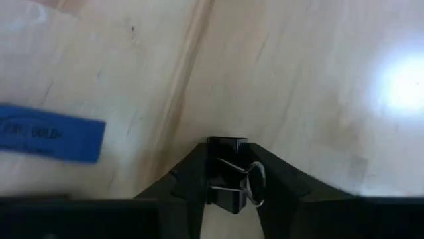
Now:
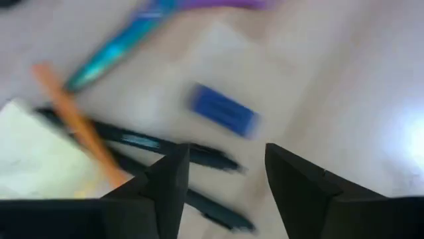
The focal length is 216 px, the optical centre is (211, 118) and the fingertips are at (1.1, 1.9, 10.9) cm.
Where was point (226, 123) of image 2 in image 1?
[37, 150]
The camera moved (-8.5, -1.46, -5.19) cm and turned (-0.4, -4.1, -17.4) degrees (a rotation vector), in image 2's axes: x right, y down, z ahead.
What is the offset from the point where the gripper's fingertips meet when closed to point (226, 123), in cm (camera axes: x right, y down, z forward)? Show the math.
Same point in image 1: (37, 150)
Lens distortion: small
With the camera's turn undone = (37, 150) rotated by (0.4, 4.1, 17.4) degrees = (60, 98)
Disparity in x = 60 - 226 = -166 px
Pixels from centre = 60 - 211 = -151 px
Depth = (focal length × move right - pixels from centre × move ahead) / disparity = (216 × (-8.5) - (-151) × (-5.19)) / (-166) = (-1836 - 783.69) / (-166) = -2619.69 / (-166) = 15.8 cm
Right of the camera = (x - centre x) × depth / focal length = (226 - 211) × 15.8 / 216 = 1.1 cm
Down from the camera = (y - centre y) × depth / focal length = (123 - 118) × 15.8 / 216 = 0.4 cm
Offset = (right, down, depth) - fingertips = (1.1, 0.4, 15.8) - (1.1, 1.9, 10.9) = (0.0, -1.5, 4.9) cm
Would closing now pinch that exact spot? no
